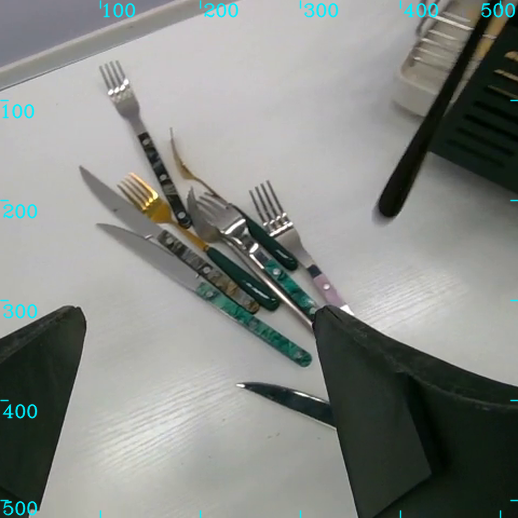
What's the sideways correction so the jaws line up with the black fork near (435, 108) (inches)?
right by 8.3

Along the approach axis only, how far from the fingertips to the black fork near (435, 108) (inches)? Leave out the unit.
10.8

